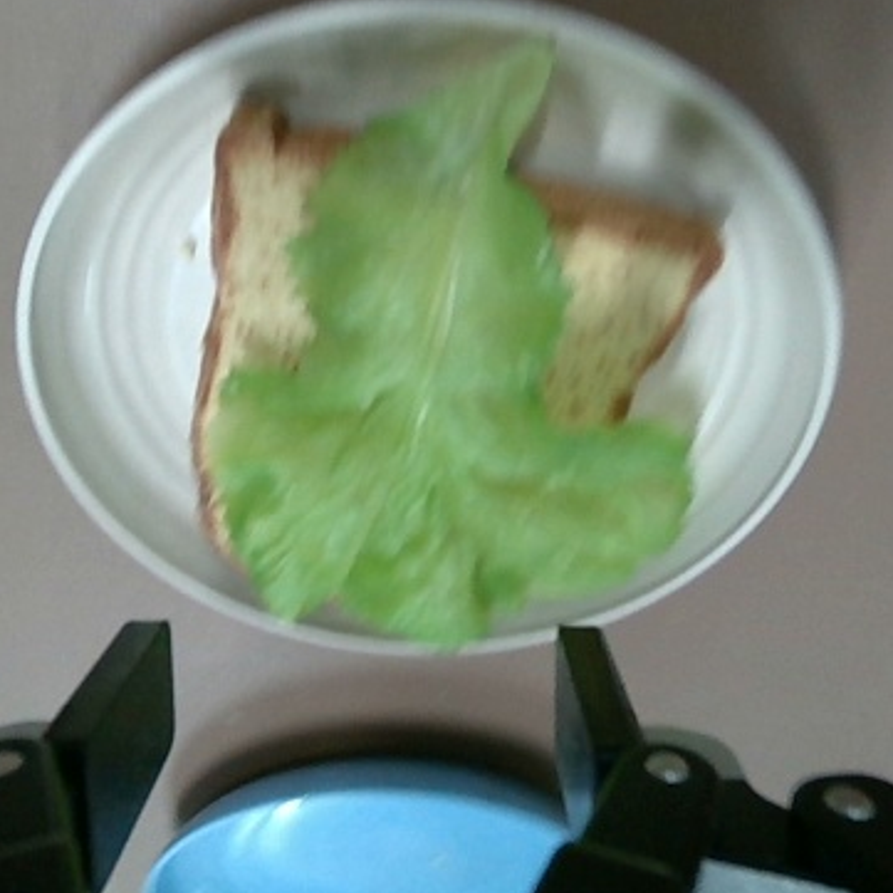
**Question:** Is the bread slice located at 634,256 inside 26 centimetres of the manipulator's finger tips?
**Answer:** yes

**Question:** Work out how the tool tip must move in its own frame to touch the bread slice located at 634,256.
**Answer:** right 5.7 centimetres / up 6.8 centimetres / forward 6.2 centimetres

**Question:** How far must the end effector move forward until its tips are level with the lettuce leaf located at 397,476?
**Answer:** 6.8 centimetres

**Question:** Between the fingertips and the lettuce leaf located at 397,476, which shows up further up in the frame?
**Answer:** the lettuce leaf located at 397,476

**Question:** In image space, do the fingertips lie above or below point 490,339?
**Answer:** below

